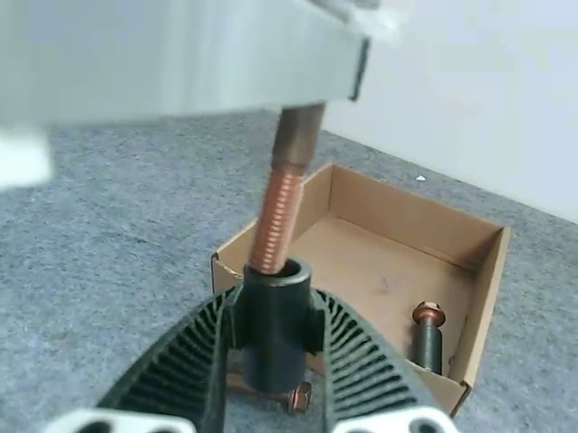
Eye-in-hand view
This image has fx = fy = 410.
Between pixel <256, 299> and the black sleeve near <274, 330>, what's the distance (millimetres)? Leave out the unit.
10
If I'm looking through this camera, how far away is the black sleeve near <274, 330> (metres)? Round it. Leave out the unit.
0.11
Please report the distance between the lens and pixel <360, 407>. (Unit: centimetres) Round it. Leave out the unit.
8
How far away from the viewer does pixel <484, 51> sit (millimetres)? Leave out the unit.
400
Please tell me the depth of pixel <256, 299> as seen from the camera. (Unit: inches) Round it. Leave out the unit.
4
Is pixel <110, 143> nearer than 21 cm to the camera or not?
no
